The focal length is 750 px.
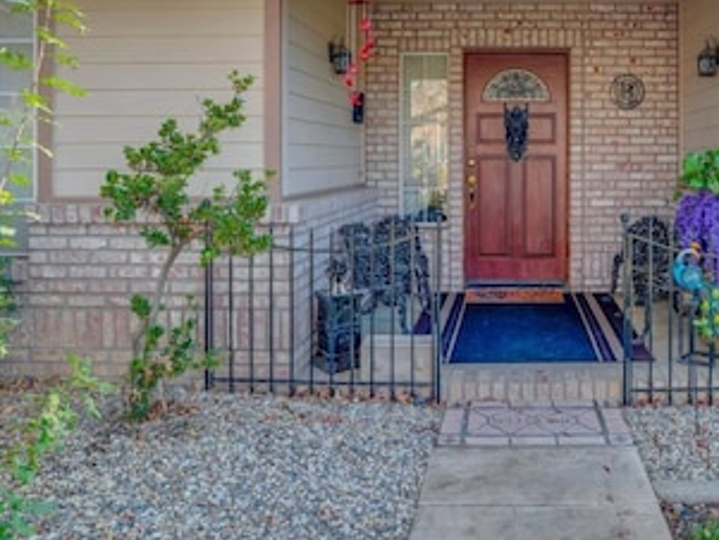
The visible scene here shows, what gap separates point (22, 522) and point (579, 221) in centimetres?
540

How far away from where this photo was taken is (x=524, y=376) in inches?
172

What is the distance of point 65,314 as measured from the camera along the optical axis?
5.02 meters

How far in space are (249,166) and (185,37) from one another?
0.86 m

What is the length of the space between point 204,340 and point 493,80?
363 cm

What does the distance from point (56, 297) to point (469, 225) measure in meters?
3.47

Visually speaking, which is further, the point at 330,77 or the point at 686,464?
the point at 330,77

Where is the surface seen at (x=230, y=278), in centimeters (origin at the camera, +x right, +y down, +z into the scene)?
(-69, 3, 455)

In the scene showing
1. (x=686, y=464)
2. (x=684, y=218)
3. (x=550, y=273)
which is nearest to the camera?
(x=686, y=464)

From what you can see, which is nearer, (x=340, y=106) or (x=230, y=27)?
(x=230, y=27)

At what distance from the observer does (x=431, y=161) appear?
22.9ft

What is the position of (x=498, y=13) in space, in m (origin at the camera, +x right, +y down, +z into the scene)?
(1.25, -2.34, 6.57)

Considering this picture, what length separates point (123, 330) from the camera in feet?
16.2

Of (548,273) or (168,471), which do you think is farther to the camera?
(548,273)

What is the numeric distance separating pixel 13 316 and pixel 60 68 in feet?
4.86

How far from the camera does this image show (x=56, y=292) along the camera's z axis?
16.5 feet

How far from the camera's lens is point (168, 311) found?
4874 millimetres

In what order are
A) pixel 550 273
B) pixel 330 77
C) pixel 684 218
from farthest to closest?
pixel 550 273, pixel 330 77, pixel 684 218

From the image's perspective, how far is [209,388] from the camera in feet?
15.6

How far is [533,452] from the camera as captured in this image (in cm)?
359

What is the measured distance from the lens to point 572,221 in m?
6.72

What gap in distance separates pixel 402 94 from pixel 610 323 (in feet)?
9.49

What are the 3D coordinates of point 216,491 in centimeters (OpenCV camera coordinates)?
(-55, 89, 345)
